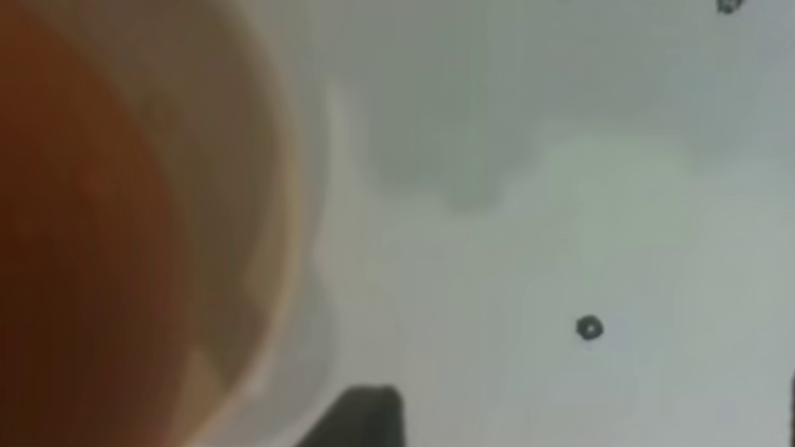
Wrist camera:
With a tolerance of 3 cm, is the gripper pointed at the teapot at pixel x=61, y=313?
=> no
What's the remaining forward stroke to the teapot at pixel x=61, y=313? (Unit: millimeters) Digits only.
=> 37
